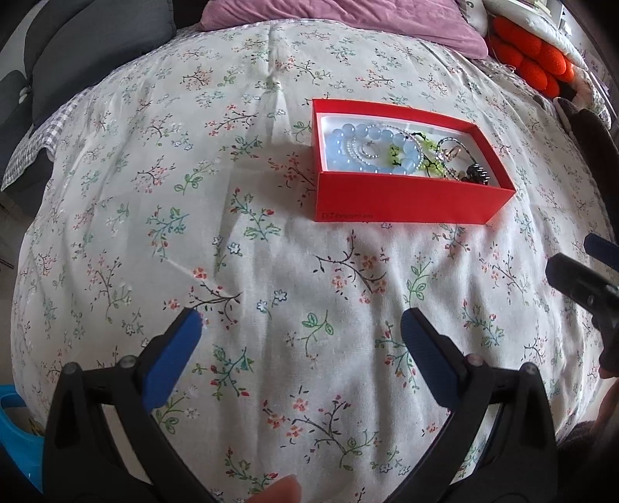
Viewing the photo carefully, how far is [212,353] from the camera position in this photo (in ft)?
0.47

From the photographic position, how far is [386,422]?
0.12 m

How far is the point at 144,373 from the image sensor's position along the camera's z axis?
5.7 cm

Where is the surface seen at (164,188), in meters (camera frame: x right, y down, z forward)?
(-0.129, -0.053, 0.197)

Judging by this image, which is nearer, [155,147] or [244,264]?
[244,264]

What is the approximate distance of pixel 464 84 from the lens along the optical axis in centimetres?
27.8

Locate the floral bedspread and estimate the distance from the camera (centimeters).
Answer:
[271, 252], 17.4 centimeters

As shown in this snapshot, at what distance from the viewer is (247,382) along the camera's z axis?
13.4 centimetres

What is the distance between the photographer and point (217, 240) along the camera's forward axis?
17.5 centimetres

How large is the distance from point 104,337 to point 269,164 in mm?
213

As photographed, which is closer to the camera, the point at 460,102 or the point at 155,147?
the point at 155,147

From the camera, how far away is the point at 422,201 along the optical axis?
0.526 ft

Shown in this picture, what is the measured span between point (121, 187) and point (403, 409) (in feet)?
1.10

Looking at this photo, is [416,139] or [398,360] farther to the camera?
[416,139]

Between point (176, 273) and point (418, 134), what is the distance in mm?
241

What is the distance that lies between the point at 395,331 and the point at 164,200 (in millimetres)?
221

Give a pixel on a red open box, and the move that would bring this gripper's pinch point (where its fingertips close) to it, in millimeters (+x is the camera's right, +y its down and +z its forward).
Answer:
(406, 201), offset (80, -66, 32)

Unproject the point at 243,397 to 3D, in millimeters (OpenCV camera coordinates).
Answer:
(-36, 101, 129)

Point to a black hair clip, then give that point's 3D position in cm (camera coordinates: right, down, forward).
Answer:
[478, 172], at (15.3, -6.1, 15.5)

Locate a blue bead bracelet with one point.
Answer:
(348, 145)

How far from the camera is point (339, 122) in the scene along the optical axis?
18.5 centimetres
